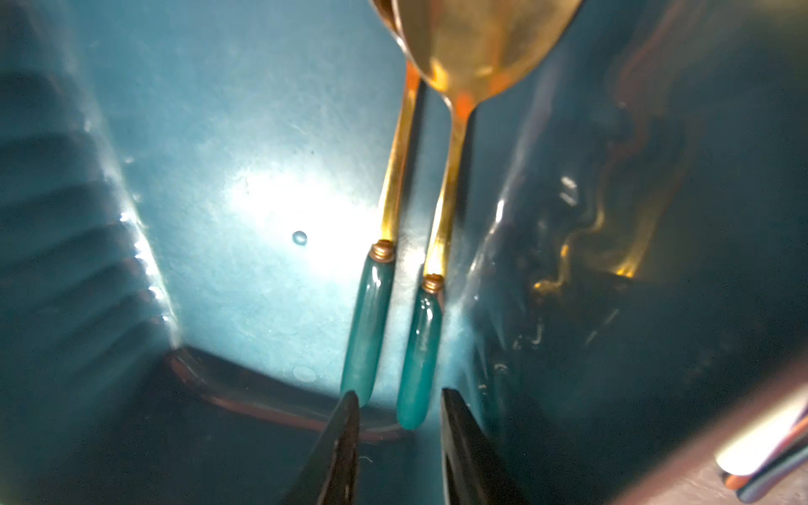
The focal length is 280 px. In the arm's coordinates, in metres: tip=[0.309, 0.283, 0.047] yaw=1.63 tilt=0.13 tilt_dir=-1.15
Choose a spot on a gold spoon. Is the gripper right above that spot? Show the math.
Gold spoon: pixel (366, 337)
Where the gripper would land: (407, 350)
Offset right in the picture: about -0.017 m
Offset up in the picture: about 0.004 m
Picture right, in the arm's axes = (cos(yaw), sin(yaw)) = (cos(1.63), sin(1.63)) = (-0.059, 0.998)
Picture up, in the arm's axes = (-sin(yaw), cos(yaw)) = (-0.998, -0.059)
Move = offset right * picture right + offset up * picture up = -0.017 * (-0.059, 0.998) + 0.004 * (-0.998, -0.059) = (-0.003, -0.017) m
New position = tip + move = (0.309, 0.283) + (-0.003, -0.017) = (0.306, 0.266) m
Distance to move = sqrt((-0.003)^2 + (-0.017)^2) = 0.017 m
Lined up (within 0.02 m)? 0.017 < 0.02, so yes
